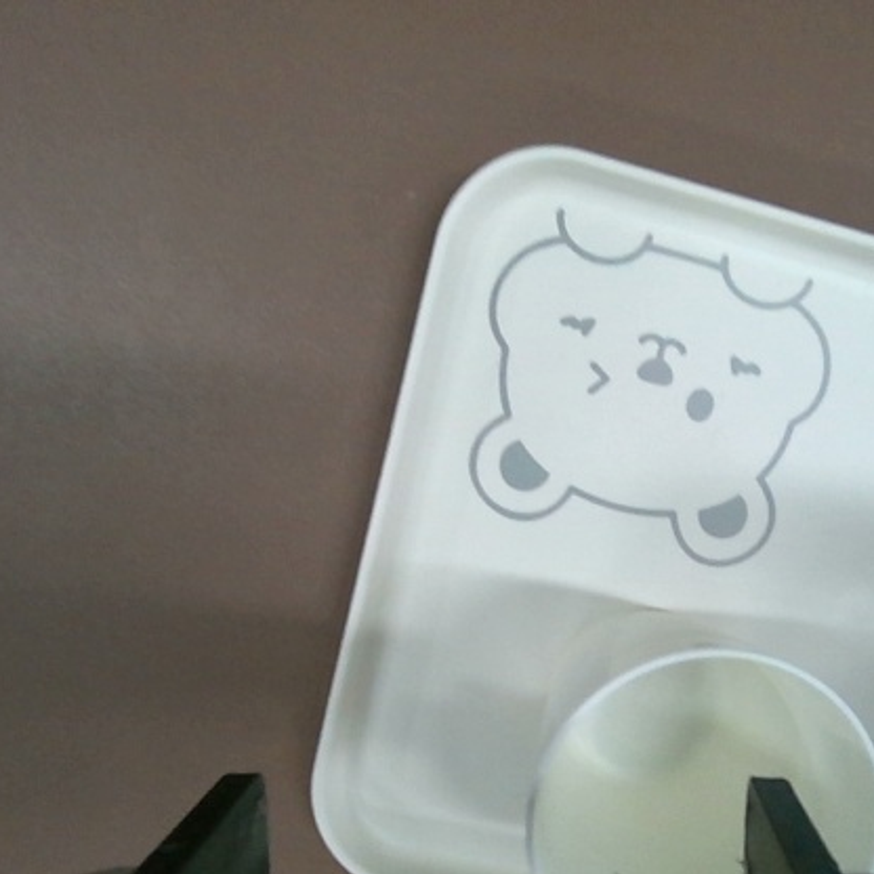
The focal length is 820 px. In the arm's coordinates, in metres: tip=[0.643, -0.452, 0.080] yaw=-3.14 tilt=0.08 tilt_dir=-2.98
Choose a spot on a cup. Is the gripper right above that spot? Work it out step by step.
Cup: at (664, 715)
Going straight down, the gripper lands at: (502, 698)
Offset right in the image ≈ 0.049 m
Offset up in the image ≈ -0.006 m
Image right, in the arm's axes = (cos(yaw), sin(yaw)) = (cos(-3.14), sin(-3.14)) = (-1.000, -0.002)
Image up, in the arm's axes = (-sin(yaw), cos(yaw)) = (0.002, -1.000)
Move = offset right * image right + offset up * image up = 0.049 * (-1.000, -0.002) + (-0.006) * (0.002, -1.000) = (-0.049, 0.006) m
Target = tip + move = (0.643, -0.452) + (-0.049, 0.006) = (0.594, -0.446) m
Distance to move = sqrt((-0.049)^2 + 0.006^2) = 0.049 m
Lined up (within 0.02 m)? 0.049 >= 0.02, so no
